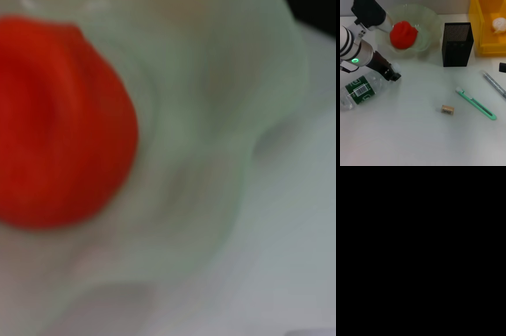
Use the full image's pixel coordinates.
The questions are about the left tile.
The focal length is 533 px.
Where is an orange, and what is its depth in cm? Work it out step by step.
Position in the image: (30, 121)
Edge pixels: (6, 223), (63, 24)
Size in pixels = sqrt((63 - 6)^2 + (223 - 24)^2) = 207 px
Actual size ≈ 8.9 cm
Depth = focal length * actual size / size in pixels = 533 * 8.9 / 207 = 22.9 cm
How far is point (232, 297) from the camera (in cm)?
22.6
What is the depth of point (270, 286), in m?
0.227
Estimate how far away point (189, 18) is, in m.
0.280
